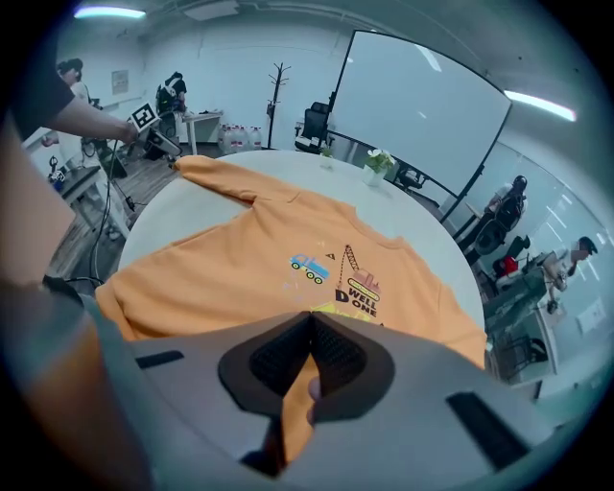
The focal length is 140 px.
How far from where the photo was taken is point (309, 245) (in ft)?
0.805

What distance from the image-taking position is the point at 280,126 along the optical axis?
89.60 inches

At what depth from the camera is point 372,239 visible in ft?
0.988

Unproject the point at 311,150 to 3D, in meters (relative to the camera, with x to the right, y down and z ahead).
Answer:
(-0.011, -1.453, 2.033)

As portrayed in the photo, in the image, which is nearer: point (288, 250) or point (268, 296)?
point (268, 296)

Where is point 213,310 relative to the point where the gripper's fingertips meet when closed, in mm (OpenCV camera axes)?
(-105, 24, 31)

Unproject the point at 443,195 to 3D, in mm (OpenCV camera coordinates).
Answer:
(3476, -1270, 2935)

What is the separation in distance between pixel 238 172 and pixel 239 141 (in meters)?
2.866

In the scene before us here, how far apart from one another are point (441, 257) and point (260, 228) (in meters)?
0.487

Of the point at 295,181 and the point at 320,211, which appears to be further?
the point at 295,181

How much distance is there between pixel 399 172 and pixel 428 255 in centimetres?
290.6

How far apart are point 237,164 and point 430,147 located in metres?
1.188

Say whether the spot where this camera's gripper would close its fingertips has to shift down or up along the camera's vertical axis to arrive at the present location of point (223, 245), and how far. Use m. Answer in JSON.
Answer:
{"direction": "up", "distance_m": 0.050}

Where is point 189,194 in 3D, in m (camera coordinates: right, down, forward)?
(-0.292, -0.117, 0.274)

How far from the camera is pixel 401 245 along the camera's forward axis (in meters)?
0.305

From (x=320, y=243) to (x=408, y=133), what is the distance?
1.126 m

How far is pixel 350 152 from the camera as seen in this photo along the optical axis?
2.531m

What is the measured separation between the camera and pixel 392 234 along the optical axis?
13.69 inches

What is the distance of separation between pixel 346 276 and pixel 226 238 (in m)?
0.201

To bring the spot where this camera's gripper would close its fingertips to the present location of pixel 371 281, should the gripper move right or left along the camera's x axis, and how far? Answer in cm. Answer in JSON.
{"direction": "right", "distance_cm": 10.6}

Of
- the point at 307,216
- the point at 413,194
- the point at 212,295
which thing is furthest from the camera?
the point at 413,194

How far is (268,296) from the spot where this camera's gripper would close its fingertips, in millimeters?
79

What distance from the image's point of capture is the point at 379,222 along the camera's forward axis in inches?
14.68

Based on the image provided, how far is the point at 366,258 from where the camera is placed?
0.851 ft

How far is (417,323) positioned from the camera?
7.43 inches

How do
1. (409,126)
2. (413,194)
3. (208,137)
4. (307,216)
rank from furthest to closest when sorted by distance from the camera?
(413,194)
(208,137)
(409,126)
(307,216)

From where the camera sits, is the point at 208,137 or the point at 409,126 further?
the point at 208,137
